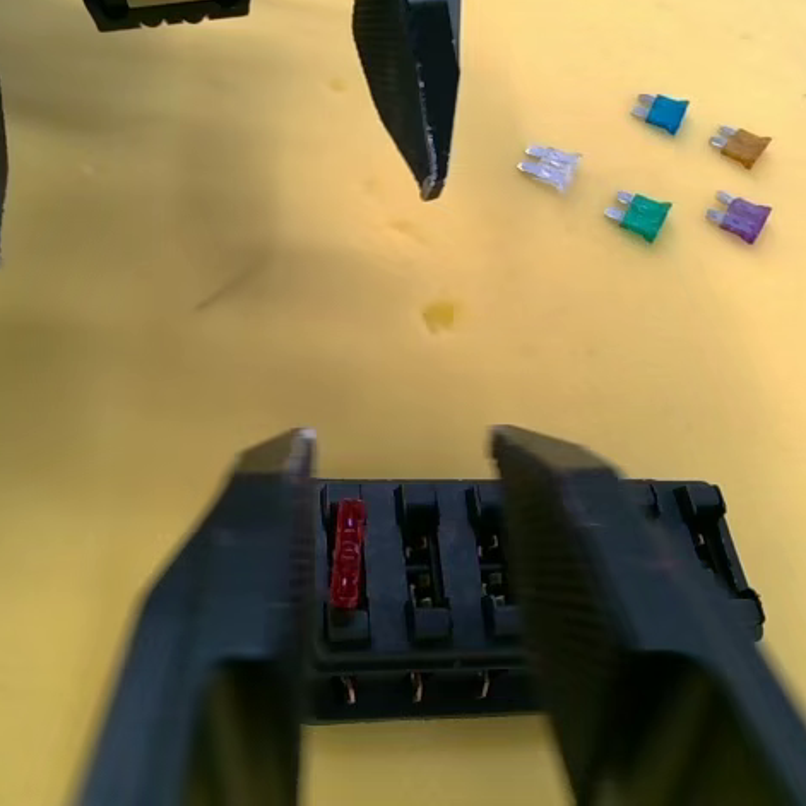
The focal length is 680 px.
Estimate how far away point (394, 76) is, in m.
0.124
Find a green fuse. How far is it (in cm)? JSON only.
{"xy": [642, 216], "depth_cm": 21.4}
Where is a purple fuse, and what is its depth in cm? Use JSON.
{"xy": [745, 219], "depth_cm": 21.9}
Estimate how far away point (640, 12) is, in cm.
28.0
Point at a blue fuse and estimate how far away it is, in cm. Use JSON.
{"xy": [664, 112], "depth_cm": 24.1}
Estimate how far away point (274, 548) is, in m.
0.069
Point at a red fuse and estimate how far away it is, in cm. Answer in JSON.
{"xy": [349, 514], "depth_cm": 13.1}
